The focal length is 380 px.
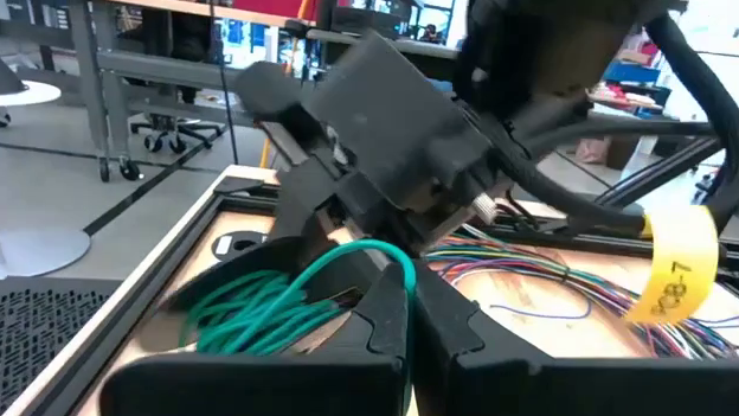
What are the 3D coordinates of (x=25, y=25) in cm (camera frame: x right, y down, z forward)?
(-233.2, -123.6, 260.0)

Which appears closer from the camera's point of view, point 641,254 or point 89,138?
point 641,254

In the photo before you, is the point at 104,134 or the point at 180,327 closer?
the point at 180,327

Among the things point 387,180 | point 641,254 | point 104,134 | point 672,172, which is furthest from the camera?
point 104,134

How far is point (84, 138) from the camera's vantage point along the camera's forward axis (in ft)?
8.967

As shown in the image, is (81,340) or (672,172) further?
(672,172)

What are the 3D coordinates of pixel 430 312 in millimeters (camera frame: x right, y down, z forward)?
(12, 20, 74)

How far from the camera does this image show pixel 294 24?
0.893 m

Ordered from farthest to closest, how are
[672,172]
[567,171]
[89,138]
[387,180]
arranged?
[567,171] → [89,138] → [672,172] → [387,180]

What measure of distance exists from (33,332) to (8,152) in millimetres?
2571

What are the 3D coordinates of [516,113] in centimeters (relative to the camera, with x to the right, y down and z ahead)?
(6.1, -3.9, 15.9)

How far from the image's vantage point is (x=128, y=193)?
2.093 m

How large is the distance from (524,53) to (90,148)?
313.3cm

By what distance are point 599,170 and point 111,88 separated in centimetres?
410.1

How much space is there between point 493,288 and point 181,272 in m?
0.351

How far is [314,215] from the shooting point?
0.526 ft

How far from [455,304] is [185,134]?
328.5cm

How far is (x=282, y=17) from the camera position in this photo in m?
1.745

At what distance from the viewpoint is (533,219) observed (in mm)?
573

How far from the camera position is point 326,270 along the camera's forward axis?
0.155m

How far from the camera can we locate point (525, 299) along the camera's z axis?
1.461 feet

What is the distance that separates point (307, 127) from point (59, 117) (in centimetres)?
380.9

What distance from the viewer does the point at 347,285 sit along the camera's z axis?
5.98 inches
